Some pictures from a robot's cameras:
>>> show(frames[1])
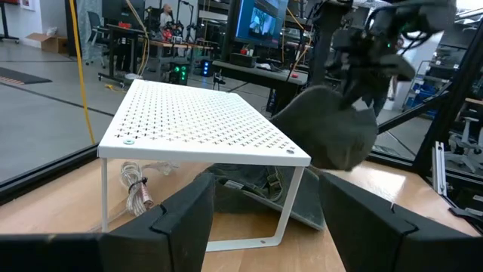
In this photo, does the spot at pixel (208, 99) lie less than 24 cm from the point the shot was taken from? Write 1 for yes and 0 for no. 0
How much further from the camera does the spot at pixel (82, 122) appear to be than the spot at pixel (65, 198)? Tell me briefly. 207.6 cm.
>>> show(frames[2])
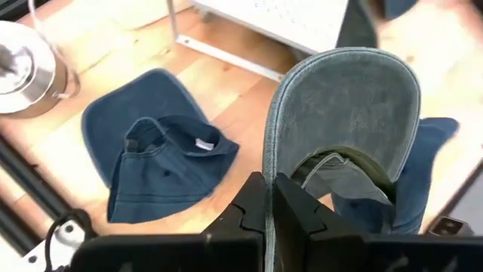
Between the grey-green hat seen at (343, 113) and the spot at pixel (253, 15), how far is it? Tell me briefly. Approximately 18.9 cm.
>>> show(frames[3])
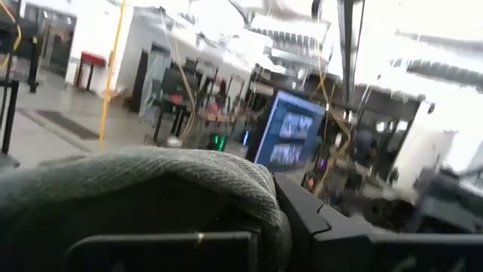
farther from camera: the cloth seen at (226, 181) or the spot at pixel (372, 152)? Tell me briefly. The spot at pixel (372, 152), by depth.
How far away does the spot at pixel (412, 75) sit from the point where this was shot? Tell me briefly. About 388.2 cm.
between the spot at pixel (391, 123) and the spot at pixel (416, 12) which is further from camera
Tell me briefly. The spot at pixel (391, 123) is deeper.
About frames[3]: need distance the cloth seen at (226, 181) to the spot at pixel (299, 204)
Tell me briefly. 2.3 cm
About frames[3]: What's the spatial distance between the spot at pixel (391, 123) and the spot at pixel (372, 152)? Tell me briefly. Around 96.4 cm.
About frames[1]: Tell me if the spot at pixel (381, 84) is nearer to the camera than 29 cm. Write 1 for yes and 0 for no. 0
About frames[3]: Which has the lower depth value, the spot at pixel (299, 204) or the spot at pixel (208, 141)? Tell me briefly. It's the spot at pixel (299, 204).
